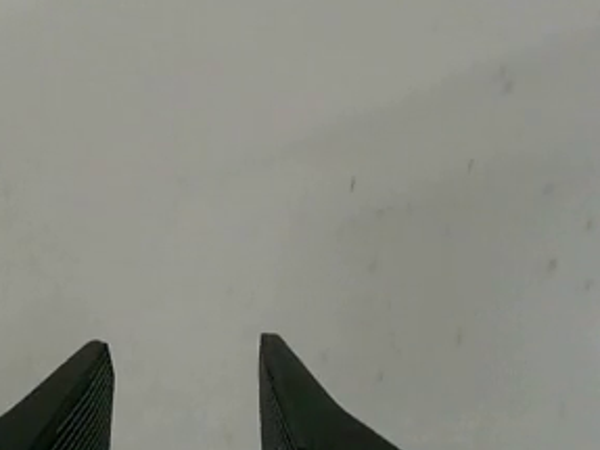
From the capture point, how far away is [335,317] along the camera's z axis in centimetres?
35.2

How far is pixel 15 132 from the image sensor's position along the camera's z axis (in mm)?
499

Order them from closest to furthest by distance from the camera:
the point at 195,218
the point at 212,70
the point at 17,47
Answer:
1. the point at 195,218
2. the point at 212,70
3. the point at 17,47

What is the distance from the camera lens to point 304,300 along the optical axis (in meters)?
0.362

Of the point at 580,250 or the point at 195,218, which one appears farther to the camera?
the point at 195,218

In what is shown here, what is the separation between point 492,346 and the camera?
1.041 ft

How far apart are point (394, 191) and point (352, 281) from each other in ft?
0.140

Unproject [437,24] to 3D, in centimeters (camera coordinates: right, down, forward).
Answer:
(6.0, -8.9, 37.8)

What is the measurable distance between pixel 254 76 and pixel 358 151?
0.259 feet

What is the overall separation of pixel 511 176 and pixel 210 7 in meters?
0.202

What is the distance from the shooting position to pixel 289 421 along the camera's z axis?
4.12 inches

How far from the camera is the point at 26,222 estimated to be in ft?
1.532

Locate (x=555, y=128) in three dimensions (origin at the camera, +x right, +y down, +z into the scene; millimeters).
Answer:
(99, -37, 335)

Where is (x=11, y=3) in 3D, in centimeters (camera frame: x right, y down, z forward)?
(-19.7, -15.1, 54.6)

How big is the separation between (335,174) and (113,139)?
0.475 ft

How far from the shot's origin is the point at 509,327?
0.317 m

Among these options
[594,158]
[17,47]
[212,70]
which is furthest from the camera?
[17,47]

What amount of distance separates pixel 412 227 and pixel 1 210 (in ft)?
0.863

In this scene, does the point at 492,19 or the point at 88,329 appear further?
the point at 88,329

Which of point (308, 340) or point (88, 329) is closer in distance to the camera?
point (308, 340)

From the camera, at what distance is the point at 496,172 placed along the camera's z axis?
340 mm

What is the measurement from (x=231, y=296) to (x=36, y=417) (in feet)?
0.913

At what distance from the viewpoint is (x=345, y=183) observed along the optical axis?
37.2 centimetres
